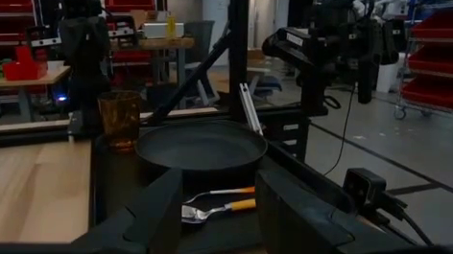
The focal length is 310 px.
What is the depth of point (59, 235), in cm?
39.3
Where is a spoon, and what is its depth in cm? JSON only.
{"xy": [195, 216], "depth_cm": 42.1}
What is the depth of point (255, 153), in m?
0.617
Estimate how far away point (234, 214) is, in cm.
43.8
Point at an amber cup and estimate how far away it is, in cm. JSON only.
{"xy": [118, 102], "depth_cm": 62.7}
